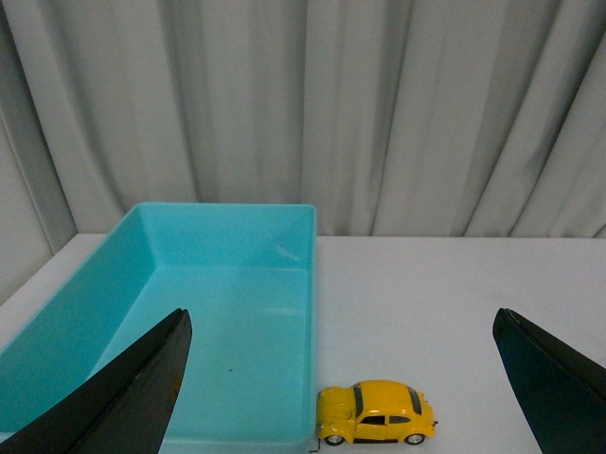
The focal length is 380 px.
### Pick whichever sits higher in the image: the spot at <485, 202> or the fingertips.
In the image, the spot at <485, 202> appears higher than the fingertips.

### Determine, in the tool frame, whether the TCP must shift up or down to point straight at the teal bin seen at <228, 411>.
The gripper should go down.

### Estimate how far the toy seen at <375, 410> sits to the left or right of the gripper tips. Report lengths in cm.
Estimate: 5.2 cm right.

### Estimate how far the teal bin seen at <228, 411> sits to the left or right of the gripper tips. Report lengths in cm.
Estimate: 7.9 cm left.

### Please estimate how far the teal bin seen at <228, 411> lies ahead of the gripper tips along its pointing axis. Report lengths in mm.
Around 149 mm forward.

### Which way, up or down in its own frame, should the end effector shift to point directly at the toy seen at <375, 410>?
Shift down.

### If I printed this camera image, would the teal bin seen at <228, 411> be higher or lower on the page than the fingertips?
In the camera image, the teal bin seen at <228, 411> appears lower than the fingertips.

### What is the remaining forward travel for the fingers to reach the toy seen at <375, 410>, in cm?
Looks like 11.8 cm.

